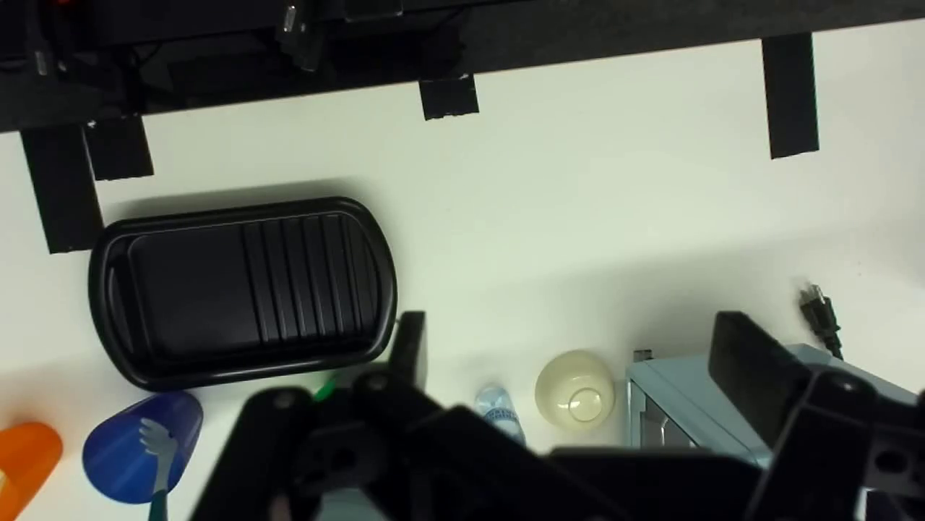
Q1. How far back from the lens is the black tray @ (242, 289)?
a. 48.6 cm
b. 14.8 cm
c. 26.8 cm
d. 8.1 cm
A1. a. 48.6 cm

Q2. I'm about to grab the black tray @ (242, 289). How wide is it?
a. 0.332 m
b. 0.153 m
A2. b. 0.153 m

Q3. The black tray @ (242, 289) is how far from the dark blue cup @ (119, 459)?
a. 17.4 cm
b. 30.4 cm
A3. a. 17.4 cm

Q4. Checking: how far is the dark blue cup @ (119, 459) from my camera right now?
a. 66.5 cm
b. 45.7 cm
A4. b. 45.7 cm

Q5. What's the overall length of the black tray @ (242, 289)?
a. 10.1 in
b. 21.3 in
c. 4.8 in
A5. a. 10.1 in

